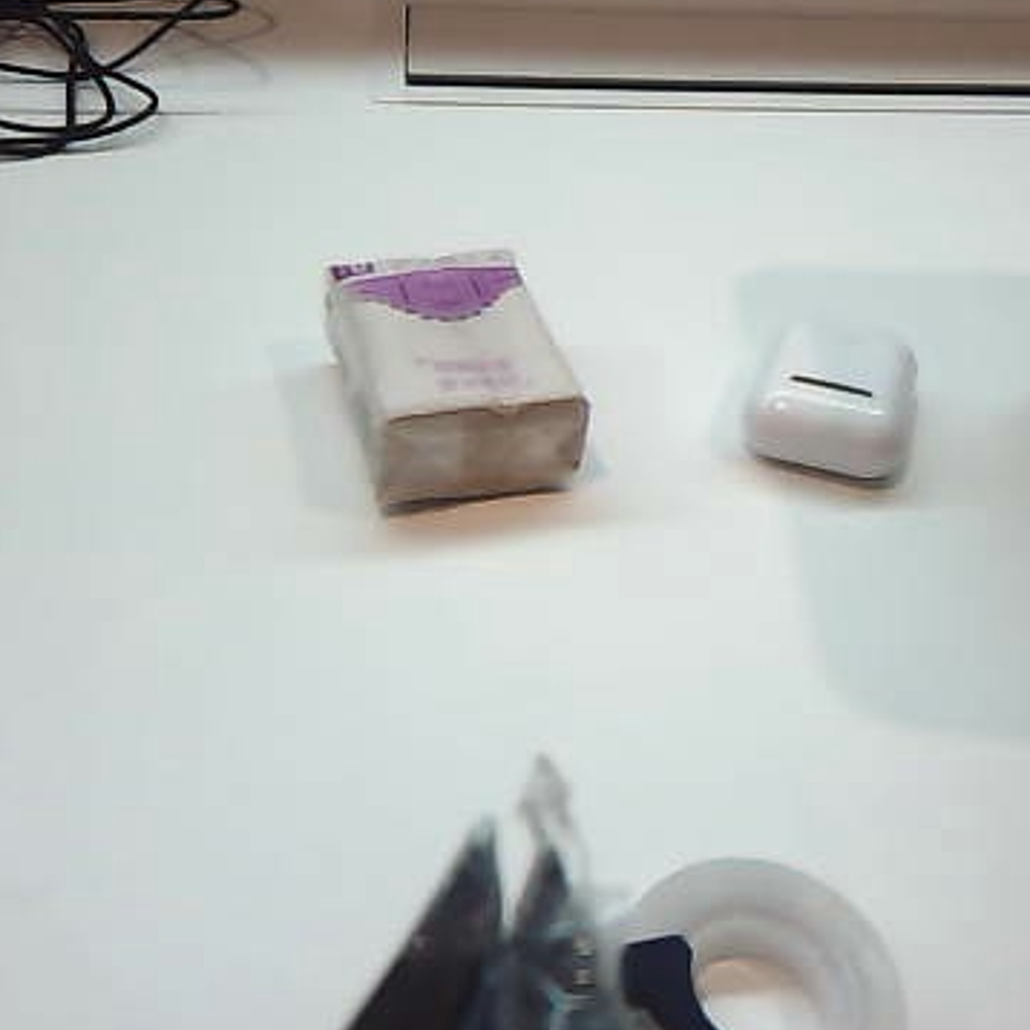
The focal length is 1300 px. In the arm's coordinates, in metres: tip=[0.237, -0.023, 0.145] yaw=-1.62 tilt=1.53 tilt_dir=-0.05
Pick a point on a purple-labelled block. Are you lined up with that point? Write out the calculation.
Purple-labelled block: pixel (450, 375)
Going straight down, the gripper lands: below the image
Offset right in the image ≈ -0.035 m
Offset up in the image ≈ 0.209 m
Image right, in the arm's axes = (cos(yaw), sin(yaw)) = (cos(-1.62), sin(-1.62)) = (-0.049, -0.999)
Image up, in the arm's axes = (-sin(yaw), cos(yaw)) = (0.999, -0.049)
Move = offset right * image right + offset up * image up = -0.035 * (-0.049, -0.999) + 0.209 * (0.999, -0.049) = (0.211, 0.025) m
New position = tip + move = (0.237, -0.023) + (0.211, 0.025) = (0.448, 0.002) m
Distance to move = sqrt(0.211^2 + 0.025^2) = 0.212 m
Lined up (within 0.02 m)? 0.212 >= 0.02, so no
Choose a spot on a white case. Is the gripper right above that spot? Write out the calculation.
White case: pixel (835, 398)
Going straight down, the gripper lands: below the image
Offset right in the image ≈ 0.062 m
Offset up in the image ≈ 0.221 m
Image right, in the arm's axes = (cos(yaw), sin(yaw)) = (cos(-1.62), sin(-1.62)) = (-0.049, -0.999)
Image up, in the arm's axes = (-sin(yaw), cos(yaw)) = (0.999, -0.049)
Move = offset right * image right + offset up * image up = 0.062 * (-0.049, -0.999) + 0.221 * (0.999, -0.049) = (0.218, -0.073) m
New position = tip + move = (0.237, -0.023) + (0.218, -0.073) = (0.455, -0.096) m
Distance to move = sqrt(0.218^2 + (-0.073)^2) = 0.230 m
Lined up (within 0.02 m)? 0.230 >= 0.02, so no
